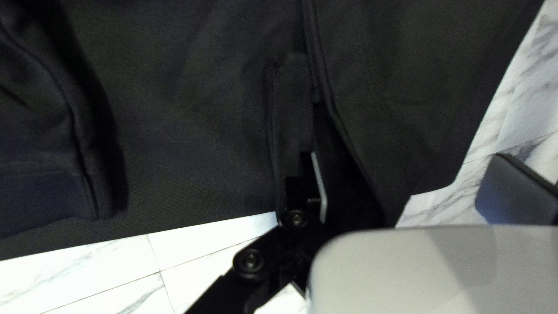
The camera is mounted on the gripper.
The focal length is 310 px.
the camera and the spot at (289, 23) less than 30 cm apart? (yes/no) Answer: yes
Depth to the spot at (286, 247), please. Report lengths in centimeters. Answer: 10.1 cm or so.
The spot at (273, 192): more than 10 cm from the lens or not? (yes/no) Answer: yes
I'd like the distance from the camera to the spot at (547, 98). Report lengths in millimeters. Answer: Roughly 285 mm from the viewpoint.
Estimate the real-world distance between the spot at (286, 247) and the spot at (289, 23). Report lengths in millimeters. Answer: About 107 mm.
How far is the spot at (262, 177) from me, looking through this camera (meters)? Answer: I'd say 0.185 m.
